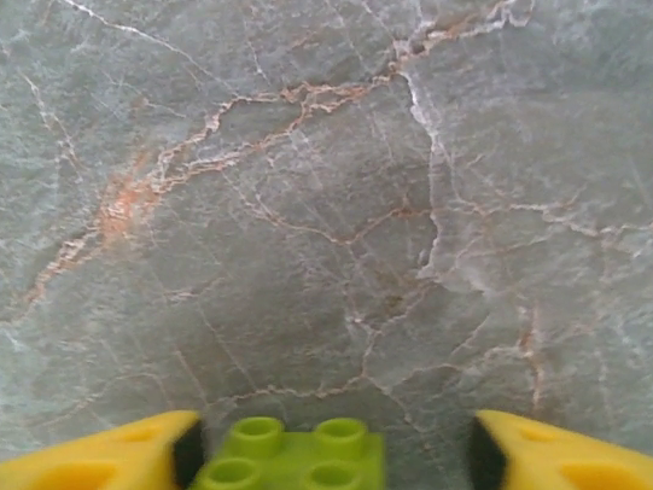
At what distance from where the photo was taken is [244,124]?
9.4 centimetres

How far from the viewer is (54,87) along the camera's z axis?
97mm

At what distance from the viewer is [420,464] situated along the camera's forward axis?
3.70 inches

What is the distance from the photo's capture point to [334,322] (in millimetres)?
94

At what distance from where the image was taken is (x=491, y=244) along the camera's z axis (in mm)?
90

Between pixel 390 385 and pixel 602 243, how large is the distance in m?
0.049

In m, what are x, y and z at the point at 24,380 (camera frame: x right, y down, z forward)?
(-0.066, 0.030, 0.103)

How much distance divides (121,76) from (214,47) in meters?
0.020

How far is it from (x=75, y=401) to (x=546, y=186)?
0.350ft

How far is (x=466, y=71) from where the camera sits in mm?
88

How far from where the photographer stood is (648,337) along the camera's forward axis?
8.8 centimetres

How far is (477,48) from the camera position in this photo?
0.088m

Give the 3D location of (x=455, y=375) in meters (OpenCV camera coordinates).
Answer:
(0.026, 0.026, 0.092)

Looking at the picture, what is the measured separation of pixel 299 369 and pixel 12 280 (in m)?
0.065

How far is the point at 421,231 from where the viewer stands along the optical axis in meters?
0.091

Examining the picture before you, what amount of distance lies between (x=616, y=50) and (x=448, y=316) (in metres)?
0.058

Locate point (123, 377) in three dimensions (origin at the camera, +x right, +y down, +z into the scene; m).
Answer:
(-0.043, 0.028, 0.100)

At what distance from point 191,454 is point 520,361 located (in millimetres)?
65
